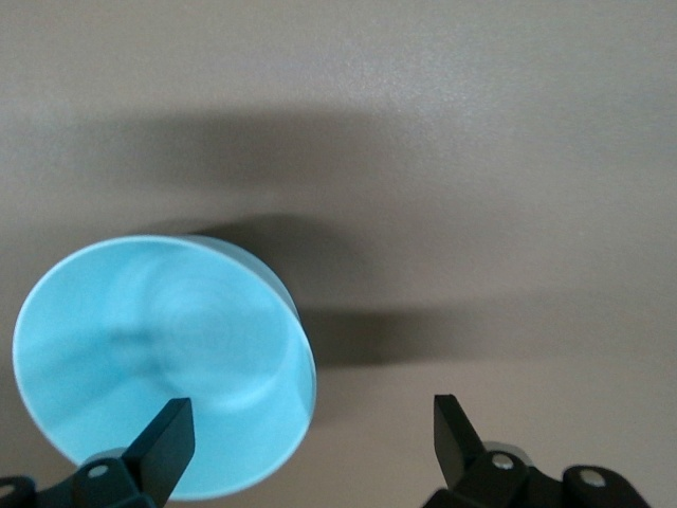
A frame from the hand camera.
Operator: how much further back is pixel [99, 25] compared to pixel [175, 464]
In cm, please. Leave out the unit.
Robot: 3.5
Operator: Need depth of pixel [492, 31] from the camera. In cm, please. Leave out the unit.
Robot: 16.5
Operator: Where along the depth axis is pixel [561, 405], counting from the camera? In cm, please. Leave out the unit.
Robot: 21.4
